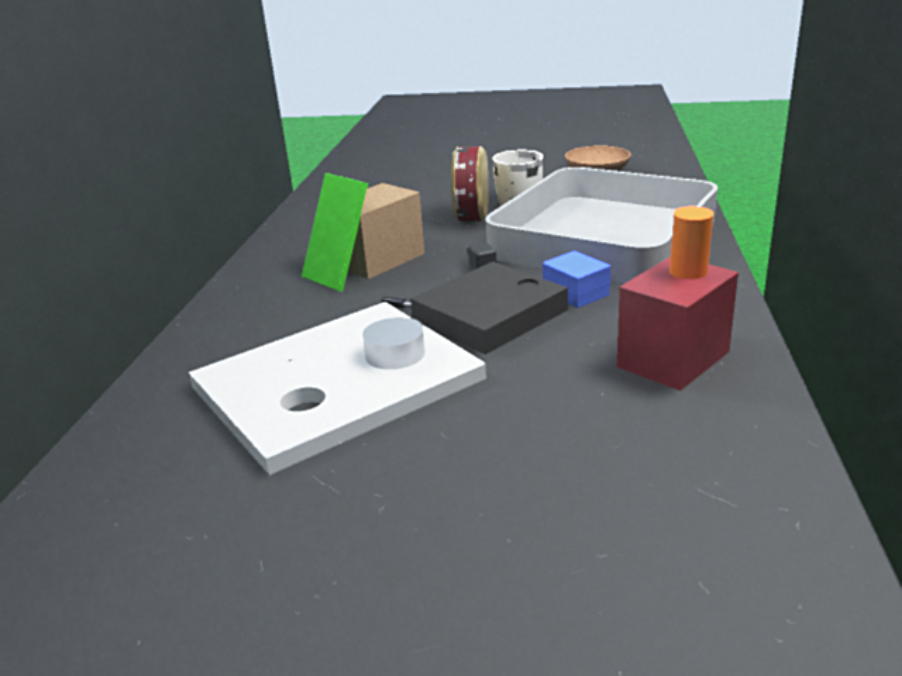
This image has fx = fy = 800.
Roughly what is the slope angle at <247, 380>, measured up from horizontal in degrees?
0
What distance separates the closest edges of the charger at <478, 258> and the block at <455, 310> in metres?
0.03
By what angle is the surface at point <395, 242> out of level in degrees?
90
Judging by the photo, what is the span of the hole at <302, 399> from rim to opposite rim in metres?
0.03
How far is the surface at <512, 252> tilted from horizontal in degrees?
90
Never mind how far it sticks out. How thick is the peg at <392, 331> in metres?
0.05
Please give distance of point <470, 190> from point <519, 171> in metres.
0.09
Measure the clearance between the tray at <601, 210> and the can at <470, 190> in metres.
0.03
